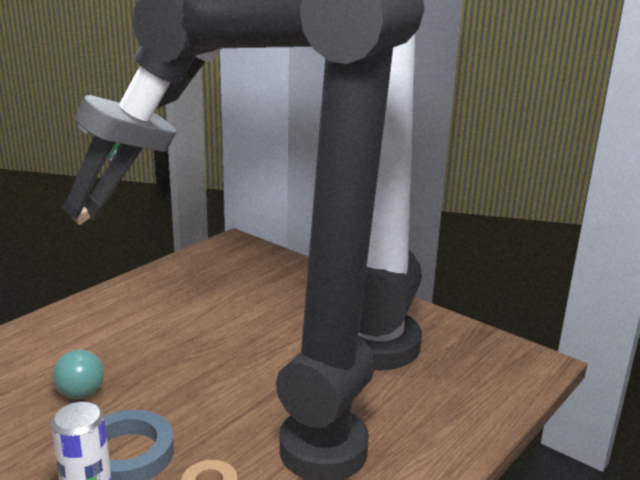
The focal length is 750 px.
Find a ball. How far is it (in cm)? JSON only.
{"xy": [78, 374], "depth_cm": 98.6}
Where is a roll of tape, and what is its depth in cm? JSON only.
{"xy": [146, 428], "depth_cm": 95.0}
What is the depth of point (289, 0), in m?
0.733
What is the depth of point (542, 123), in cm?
365.3
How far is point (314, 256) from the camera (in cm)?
79.7
